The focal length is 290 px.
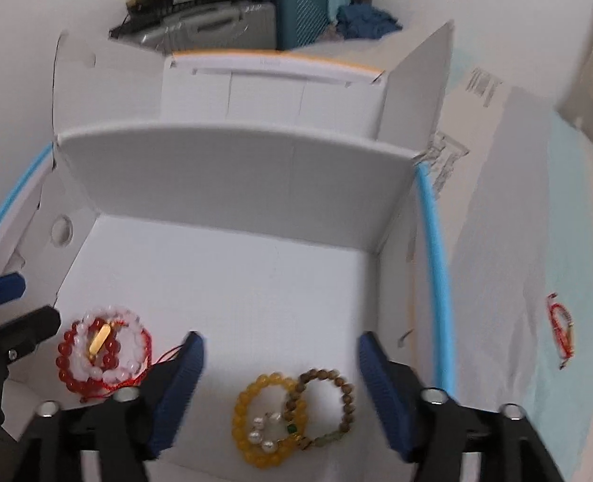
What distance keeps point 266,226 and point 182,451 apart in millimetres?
211

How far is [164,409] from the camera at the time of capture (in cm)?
6.8

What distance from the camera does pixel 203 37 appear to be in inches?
22.29

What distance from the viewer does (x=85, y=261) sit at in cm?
25.9

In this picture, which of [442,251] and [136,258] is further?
[136,258]

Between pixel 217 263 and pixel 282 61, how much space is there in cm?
30.6

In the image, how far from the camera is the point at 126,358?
20.5 cm

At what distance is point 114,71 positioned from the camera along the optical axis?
0.266 metres

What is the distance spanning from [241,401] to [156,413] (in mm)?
146

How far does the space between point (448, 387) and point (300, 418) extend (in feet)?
0.408

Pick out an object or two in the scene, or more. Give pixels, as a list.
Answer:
- brown wooden-bead bracelet (326,399)
- multicoloured bracelets (560,328)
- yellow bead bracelet (260,422)

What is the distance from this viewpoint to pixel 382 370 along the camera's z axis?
0.088 metres

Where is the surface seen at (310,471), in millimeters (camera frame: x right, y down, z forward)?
(12, 167, 163)

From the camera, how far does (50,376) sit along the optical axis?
0.182 metres

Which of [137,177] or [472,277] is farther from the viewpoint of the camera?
[472,277]

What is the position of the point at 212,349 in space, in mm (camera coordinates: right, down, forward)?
(-68, 87, 217)

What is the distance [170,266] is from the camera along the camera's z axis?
0.856 feet

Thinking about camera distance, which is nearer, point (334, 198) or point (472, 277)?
point (334, 198)
